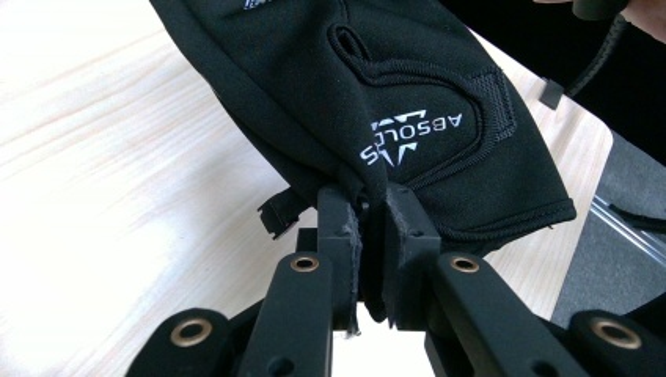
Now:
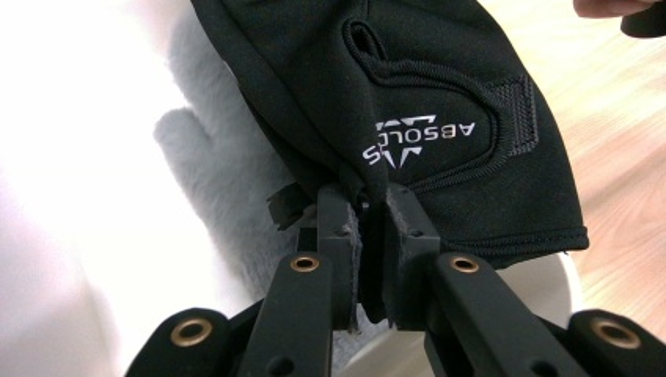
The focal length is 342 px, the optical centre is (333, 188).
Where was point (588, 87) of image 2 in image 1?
hidden
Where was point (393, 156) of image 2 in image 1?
moved
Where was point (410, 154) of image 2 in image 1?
moved
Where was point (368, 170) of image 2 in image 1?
moved
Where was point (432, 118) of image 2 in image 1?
moved
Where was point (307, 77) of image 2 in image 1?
moved
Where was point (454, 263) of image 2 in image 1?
on the gripper
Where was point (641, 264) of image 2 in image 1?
out of view
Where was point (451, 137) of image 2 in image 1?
moved
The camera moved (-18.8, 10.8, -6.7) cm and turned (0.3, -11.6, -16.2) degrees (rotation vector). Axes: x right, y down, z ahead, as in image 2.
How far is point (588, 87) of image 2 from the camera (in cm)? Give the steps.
Match in image 1: hidden, so can't triangulate
Depth by eye ≈ 33.0 cm
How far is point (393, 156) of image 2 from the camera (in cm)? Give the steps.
Match in image 1: it moved, so can't triangulate
Depth by eye ≈ 9.3 cm
